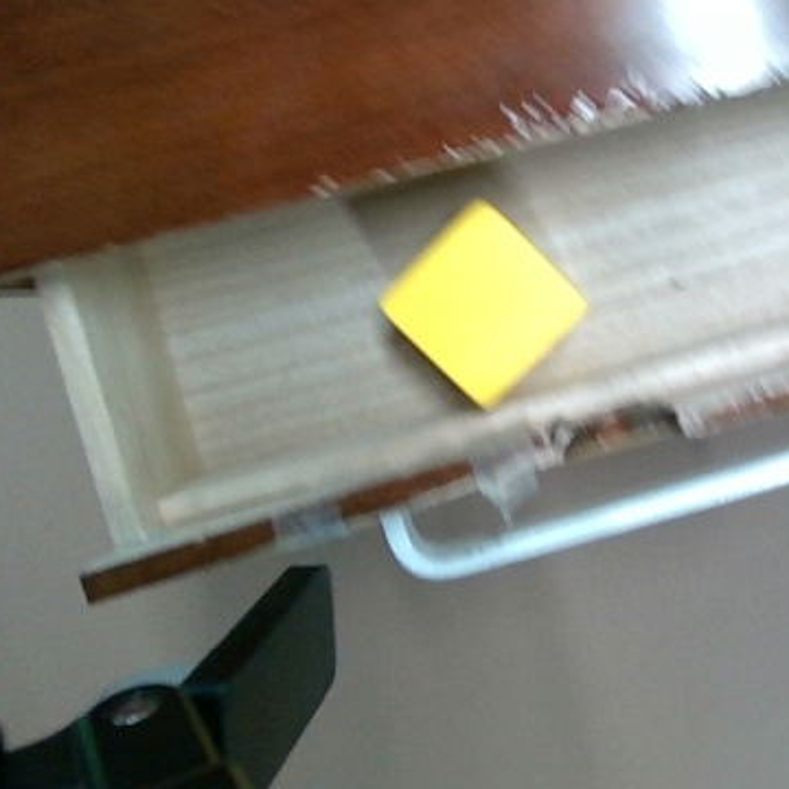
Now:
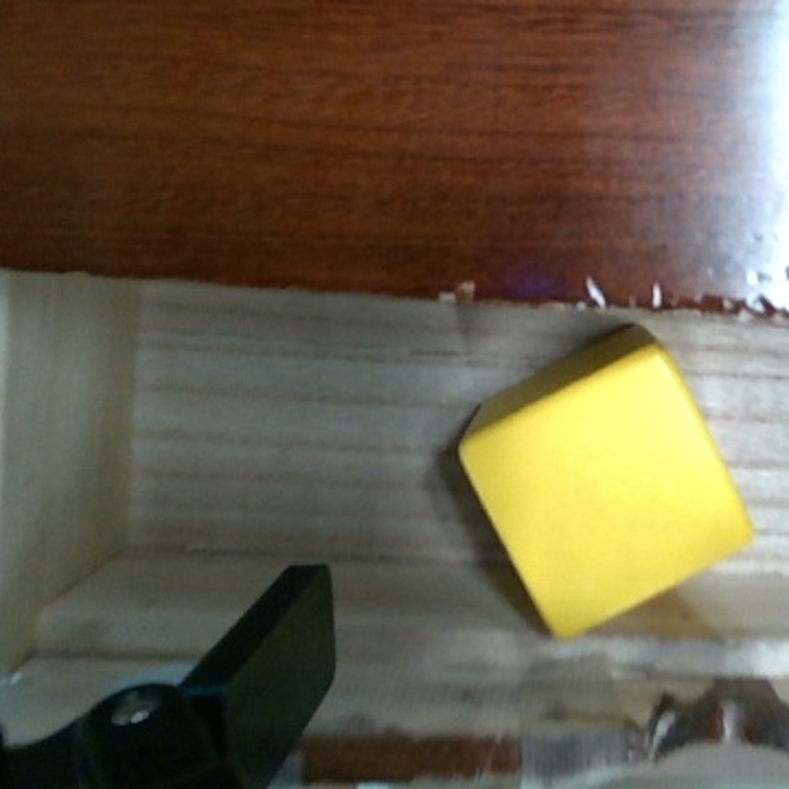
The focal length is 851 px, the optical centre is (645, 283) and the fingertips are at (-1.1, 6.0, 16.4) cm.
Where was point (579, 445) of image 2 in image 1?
[456, 278]
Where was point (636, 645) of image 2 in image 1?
[543, 402]
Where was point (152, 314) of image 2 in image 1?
[168, 311]
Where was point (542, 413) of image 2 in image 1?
[424, 267]
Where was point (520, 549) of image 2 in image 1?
[444, 359]
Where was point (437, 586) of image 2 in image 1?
[414, 423]
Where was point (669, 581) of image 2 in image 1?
[545, 349]
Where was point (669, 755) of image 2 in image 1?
[573, 450]
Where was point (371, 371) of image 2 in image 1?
[325, 301]
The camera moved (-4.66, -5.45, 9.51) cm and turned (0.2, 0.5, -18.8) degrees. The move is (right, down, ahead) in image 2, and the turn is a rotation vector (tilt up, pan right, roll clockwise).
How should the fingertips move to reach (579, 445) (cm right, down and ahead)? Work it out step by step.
Match in image 1: (456, 278)
Lens distortion: small
With the camera's turn undone = (456, 278) rotated by (-0.2, -0.5, 18.8) degrees = (460, 219)
Shift in y = 219 − 445 = -226 px
Pixels from centre = 219 − 283 = -64 px
Depth = (focal length × move down − pixels from centre × move ahead) / shift = (851 × (-5.45) − (-64) × 9.51) / (-226) = (-4637.95 − (-608.64)) / (-226) = -4029.31 / (-226) = 17.8 cm
Right of the camera = (x − centre x) × depth / focal length = (579 − 645) × 17.8 / 851 = -1.4 cm
Down from the camera = (y − centre y) × depth / focal length = (445 − 283) × 17.8 / 851 = 3.4 cm
From the fingertips = (right, down, depth) − fingertips = (-1.4, 3.4, 17.8) − (-1.1, 6.0, 16.4) = (-0.3, -2.6, 1.4) cm
Between the fingers? no
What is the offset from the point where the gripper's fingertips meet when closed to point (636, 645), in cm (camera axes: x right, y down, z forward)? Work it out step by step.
Match in image 1: (543, 402)
Lens distortion: small
With the camera's turn undone = (543, 402) rotated by (-0.2, -0.5, 18.8) degrees = (502, 365)
Shift in y = 365 − 645 = -280 px
Pixels from centre = 365 − 283 = 82 px
Depth = (focal length × move down − pixels from centre × move ahead) / shift = (851 × (-5.45) − 82 × 9.51) / (-280) = (-4637.95 − 779.82) / (-280) = -5417.77 / (-280) = 19.3 cm
Right of the camera = (x − centre x) × depth / focal length = (636 − 645) × 19.3 / 851 = -0.2 cm
Down from the camera = (y − centre y) × depth / focal length = (645 − 283) × 19.3 / 851 = 8.2 cm
From the fingertips = (right, down, depth) − fingertips = (-0.2, 8.2, 19.3) − (-1.1, 6.0, 16.4) = (0.9, 2.2, 2.9) cm
Between the fingers? no
